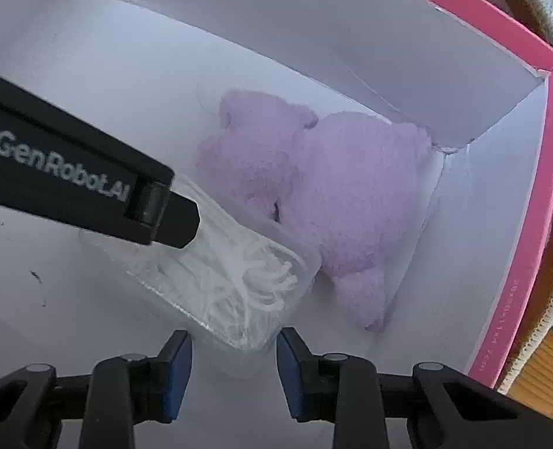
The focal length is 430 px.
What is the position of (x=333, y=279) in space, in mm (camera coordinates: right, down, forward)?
(26, 24, 192)

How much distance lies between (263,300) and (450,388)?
6.9 cm

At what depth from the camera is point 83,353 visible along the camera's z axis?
18.9 centimetres

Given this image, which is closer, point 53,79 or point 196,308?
point 196,308

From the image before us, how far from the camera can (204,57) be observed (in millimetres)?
231

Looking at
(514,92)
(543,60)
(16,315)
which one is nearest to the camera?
(543,60)

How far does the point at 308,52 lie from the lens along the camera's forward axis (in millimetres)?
211

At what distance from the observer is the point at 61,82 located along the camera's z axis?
0.726 feet

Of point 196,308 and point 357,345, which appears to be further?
point 357,345

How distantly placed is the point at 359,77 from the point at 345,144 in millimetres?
45

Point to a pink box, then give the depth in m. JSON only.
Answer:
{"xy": [550, 164], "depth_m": 0.124}

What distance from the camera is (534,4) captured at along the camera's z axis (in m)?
0.133

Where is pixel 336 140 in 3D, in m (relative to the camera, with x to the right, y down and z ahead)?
(0.027, -0.038, 0.191)

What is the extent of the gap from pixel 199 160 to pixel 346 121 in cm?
7.1

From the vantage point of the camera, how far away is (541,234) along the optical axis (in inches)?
4.50

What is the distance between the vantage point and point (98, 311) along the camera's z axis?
0.194 m

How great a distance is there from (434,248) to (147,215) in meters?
0.142

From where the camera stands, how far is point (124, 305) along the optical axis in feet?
0.644
